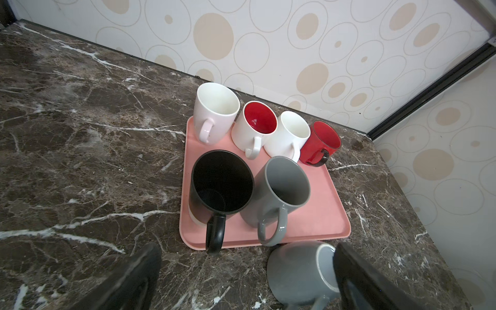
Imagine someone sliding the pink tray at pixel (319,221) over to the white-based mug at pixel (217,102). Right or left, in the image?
left
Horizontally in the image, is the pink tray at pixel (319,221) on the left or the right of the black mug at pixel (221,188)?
right
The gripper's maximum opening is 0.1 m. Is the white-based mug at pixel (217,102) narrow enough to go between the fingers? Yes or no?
yes
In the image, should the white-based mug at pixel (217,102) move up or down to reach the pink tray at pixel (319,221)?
down
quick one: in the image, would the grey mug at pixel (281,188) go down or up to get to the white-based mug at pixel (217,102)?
up
